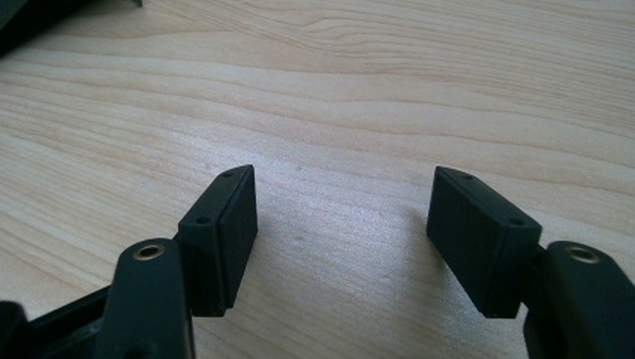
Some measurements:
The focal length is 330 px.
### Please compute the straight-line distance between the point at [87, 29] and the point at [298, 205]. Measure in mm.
approximately 140mm

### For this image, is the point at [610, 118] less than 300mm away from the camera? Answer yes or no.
yes

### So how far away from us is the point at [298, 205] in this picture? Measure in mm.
approximately 113mm

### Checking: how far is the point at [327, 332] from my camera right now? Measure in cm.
approximately 9.3cm

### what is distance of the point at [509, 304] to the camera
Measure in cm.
approximately 7.0cm

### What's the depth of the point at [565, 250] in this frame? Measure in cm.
approximately 6.3cm

